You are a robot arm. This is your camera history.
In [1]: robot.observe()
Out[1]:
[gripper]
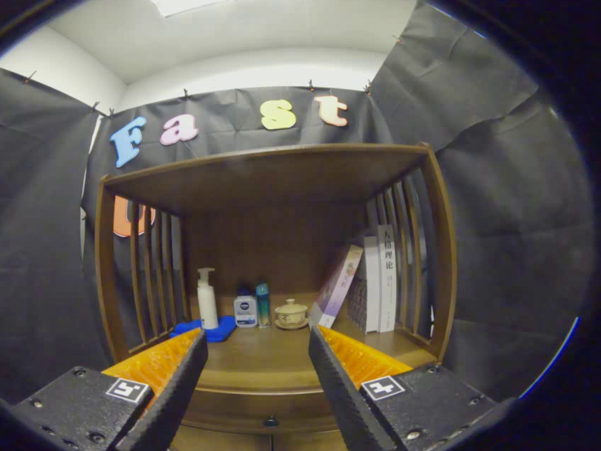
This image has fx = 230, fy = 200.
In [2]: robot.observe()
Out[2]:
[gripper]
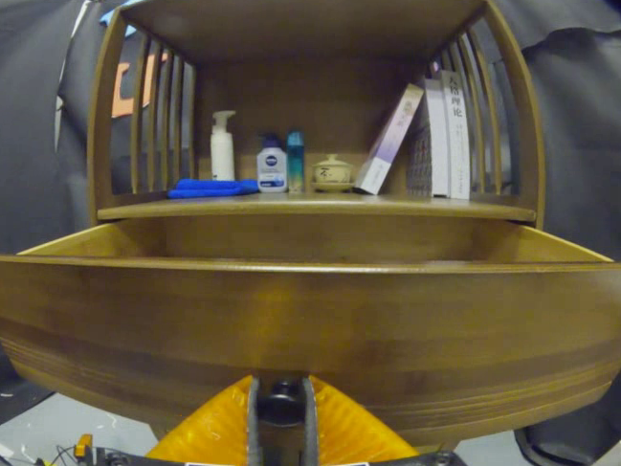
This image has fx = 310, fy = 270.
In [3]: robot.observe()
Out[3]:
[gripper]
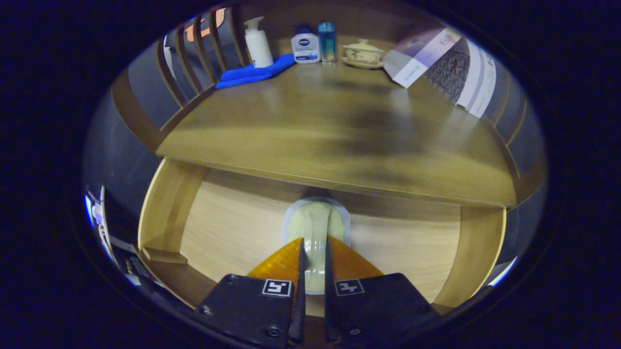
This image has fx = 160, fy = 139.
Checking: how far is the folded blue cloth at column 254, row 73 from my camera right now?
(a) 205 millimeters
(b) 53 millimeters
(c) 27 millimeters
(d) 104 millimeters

a

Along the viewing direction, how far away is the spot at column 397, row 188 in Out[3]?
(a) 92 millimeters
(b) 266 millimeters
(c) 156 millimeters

a

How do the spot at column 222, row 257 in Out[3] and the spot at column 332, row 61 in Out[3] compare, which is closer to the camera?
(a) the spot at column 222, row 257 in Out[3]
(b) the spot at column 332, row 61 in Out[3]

a

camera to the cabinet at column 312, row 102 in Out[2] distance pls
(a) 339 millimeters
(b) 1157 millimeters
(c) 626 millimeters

c

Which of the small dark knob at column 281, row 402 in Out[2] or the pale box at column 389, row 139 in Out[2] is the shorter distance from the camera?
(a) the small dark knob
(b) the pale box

a

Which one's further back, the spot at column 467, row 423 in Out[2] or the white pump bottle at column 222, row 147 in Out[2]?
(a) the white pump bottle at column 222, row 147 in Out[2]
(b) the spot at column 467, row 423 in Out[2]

a

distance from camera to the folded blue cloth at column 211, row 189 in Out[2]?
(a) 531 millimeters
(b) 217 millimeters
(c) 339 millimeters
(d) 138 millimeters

a

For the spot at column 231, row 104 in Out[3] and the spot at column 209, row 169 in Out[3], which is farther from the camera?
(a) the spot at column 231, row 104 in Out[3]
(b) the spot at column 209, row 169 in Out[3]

b

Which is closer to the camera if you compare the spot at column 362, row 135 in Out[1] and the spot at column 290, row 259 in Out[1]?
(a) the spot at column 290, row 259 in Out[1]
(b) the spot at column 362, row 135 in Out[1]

a

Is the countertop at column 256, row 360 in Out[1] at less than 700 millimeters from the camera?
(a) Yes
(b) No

a

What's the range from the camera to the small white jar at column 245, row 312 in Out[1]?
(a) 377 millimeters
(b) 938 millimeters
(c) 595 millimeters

c

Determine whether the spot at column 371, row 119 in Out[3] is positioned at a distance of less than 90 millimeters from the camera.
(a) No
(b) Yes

a

